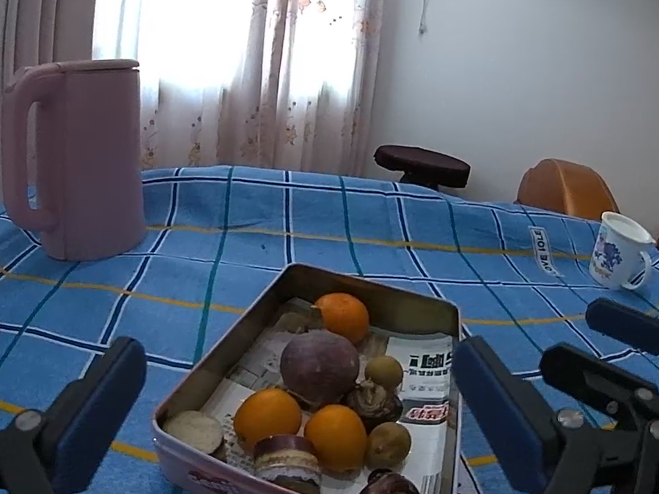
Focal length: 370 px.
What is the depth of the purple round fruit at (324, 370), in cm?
23.1
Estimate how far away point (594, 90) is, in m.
1.786
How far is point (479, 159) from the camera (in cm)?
235.8
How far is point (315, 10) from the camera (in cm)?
168.0
